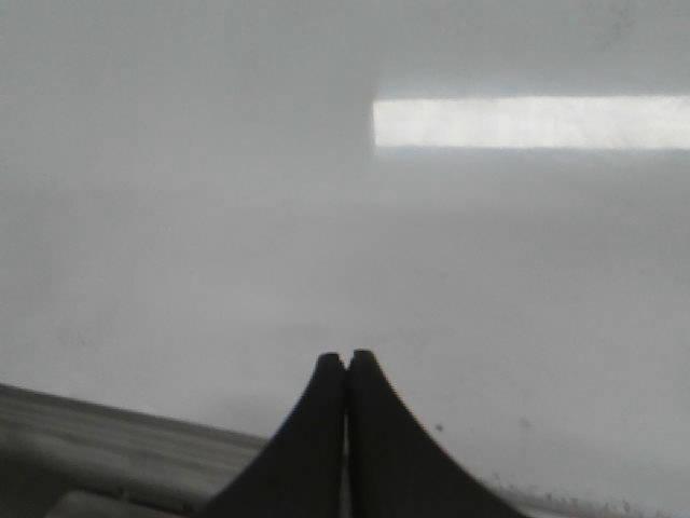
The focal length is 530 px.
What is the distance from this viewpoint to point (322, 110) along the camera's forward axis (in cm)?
18.4

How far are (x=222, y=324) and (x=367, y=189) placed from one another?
2.59 inches

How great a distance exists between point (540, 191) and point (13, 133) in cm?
19.7

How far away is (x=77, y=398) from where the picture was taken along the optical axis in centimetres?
18.0

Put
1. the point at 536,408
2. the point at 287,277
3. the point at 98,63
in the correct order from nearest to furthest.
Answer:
the point at 536,408 < the point at 287,277 < the point at 98,63

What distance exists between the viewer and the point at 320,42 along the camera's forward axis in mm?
188

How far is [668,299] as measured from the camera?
15.4 centimetres

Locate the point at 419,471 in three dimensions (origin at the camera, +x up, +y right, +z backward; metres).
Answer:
(-0.029, 0.009, -0.069)

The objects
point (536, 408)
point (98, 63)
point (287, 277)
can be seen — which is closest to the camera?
point (536, 408)

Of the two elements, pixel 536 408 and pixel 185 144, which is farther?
pixel 185 144

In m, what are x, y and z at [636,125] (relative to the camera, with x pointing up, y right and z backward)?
(0.038, 0.088, -0.164)

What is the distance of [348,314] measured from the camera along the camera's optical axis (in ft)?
0.553

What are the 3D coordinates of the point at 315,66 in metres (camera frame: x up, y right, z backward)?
(0.064, -0.012, -0.187)

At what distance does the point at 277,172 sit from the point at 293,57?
1.67 inches

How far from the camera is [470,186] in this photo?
0.170 metres

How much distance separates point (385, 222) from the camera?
17.3 cm

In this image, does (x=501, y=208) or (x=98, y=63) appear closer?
(x=501, y=208)

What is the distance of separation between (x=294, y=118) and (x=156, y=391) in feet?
0.336

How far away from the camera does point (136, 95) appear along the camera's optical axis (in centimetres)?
19.9

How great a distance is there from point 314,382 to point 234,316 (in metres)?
0.088

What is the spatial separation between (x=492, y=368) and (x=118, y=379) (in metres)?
0.121

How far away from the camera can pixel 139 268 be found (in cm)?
18.5

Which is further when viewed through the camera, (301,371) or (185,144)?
(185,144)
